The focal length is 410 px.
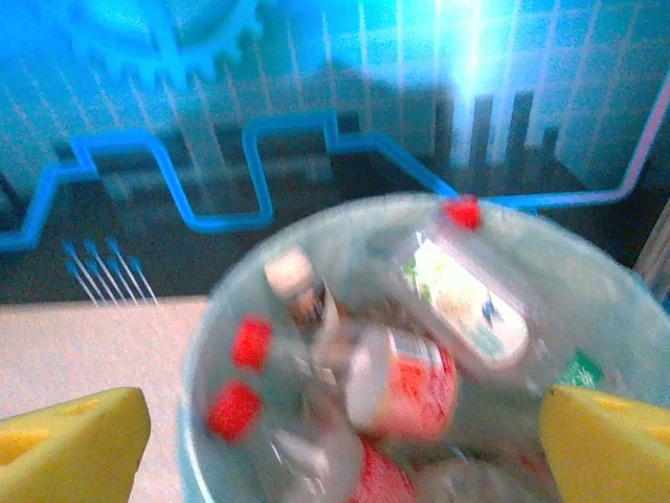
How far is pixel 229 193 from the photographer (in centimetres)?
55.1

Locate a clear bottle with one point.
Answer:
[461, 292]

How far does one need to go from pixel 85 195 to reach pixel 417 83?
1.516 ft

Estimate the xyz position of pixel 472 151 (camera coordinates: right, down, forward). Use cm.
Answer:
(16.5, -12.7, 49.7)

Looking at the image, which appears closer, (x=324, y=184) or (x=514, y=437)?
(x=514, y=437)

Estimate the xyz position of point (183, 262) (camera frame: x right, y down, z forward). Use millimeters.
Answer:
(-238, 11, 638)

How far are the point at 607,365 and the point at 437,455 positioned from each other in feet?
0.393

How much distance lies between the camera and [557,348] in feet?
0.755

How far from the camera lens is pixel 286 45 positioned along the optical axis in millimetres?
427

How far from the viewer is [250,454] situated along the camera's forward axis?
22.5 centimetres

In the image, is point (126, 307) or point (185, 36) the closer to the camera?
point (185, 36)

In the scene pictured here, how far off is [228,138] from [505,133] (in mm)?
330

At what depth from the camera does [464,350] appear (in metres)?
0.238

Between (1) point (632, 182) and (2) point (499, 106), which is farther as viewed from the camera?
(1) point (632, 182)

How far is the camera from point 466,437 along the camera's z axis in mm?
270

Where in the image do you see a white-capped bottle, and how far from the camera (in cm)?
[293, 277], 29.0 cm

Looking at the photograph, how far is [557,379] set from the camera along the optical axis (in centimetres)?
23.1

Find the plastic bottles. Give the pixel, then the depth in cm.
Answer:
(414, 383), 23.7 cm

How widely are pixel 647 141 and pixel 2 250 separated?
914 mm

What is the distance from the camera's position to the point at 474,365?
237 mm
